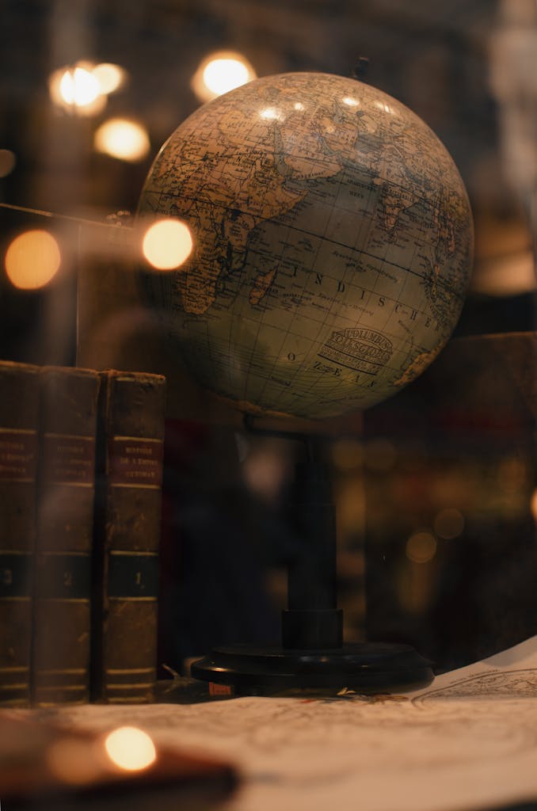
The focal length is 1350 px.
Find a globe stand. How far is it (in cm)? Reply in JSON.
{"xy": [314, 621], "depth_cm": 83.7}
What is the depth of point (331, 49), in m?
0.975
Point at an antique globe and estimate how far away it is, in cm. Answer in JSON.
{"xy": [308, 306], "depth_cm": 80.7}
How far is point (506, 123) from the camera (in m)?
1.067
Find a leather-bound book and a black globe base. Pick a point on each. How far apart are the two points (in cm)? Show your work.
Leather-bound book: pixel (63, 537), depth ≈ 76.5 cm
Black globe base: pixel (314, 669), depth ≈ 80.5 cm
Difference in the image plane ≈ 16.6 cm
Depth difference = 80.5 - 76.5 = 4.0 cm
Straight-line distance = √(difference in the image plane² + depth difference²) = √(16.6² + 4.0²) = 17.1 cm
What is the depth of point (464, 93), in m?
1.054
